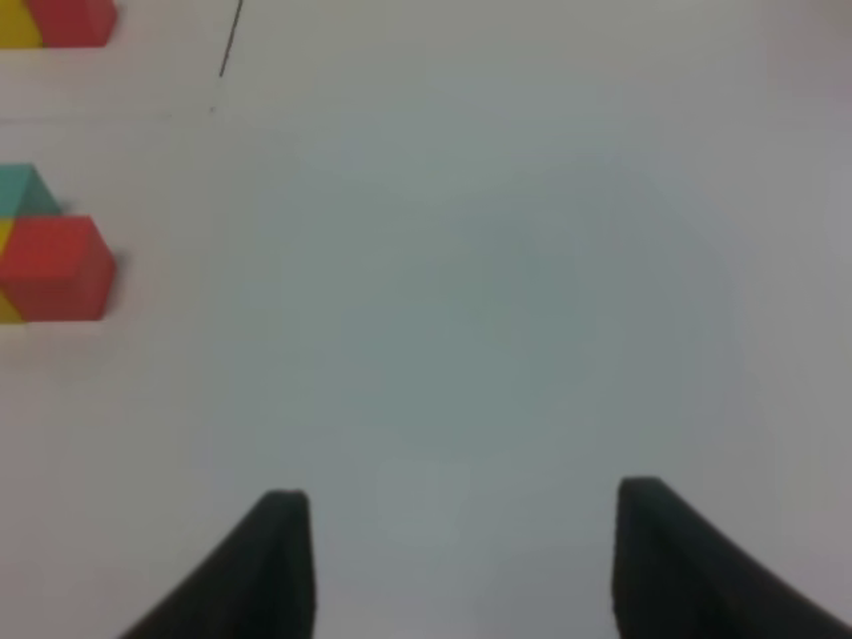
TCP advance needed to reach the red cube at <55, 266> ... 29.0 centimeters.
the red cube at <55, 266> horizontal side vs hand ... Left.
